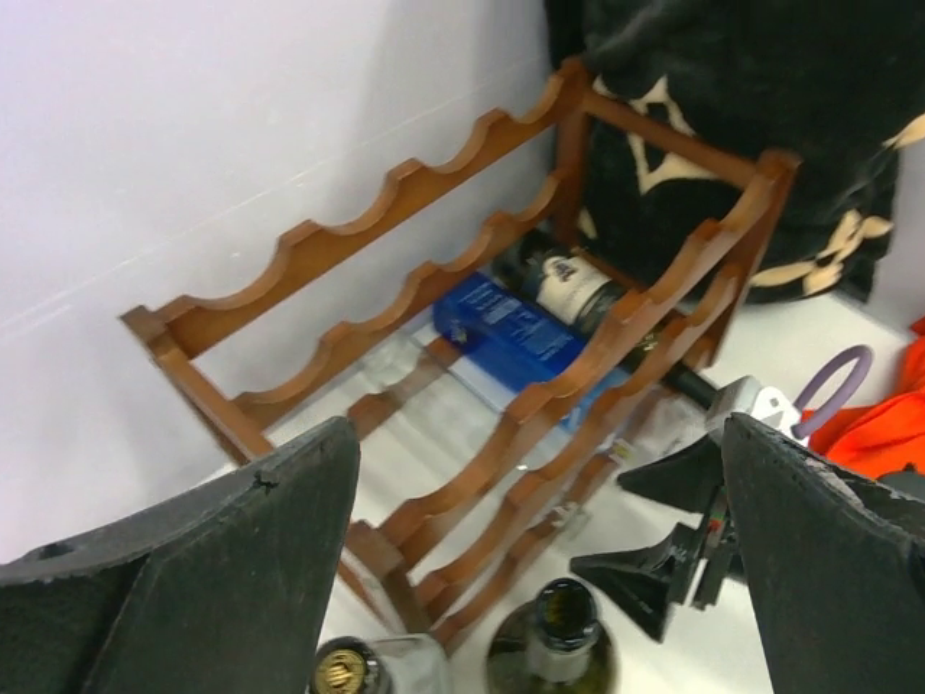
- What is the depth value of the rack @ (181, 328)? No need to be exact.
- about 38 centimeters
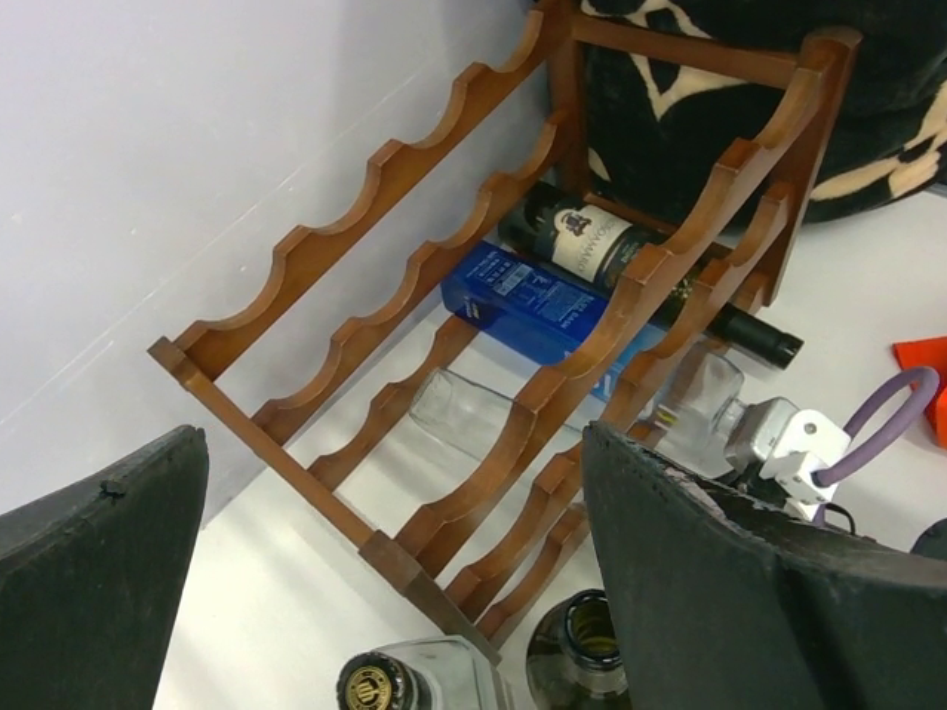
- What is the depth value of the rack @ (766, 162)? No need to be exact.
- about 39 centimeters
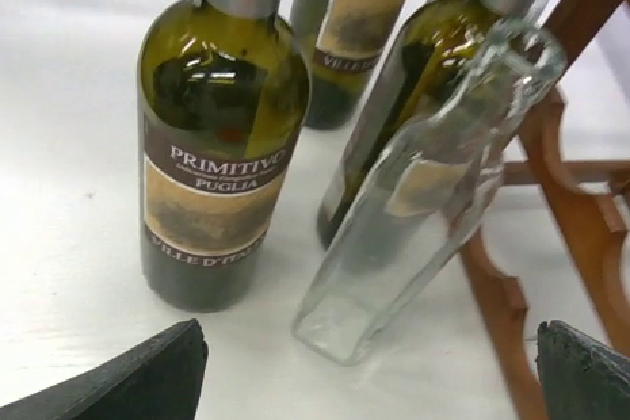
- What is the depth value of the labelled green bottle @ (435, 46)? No need to be exact.
- about 29 centimeters
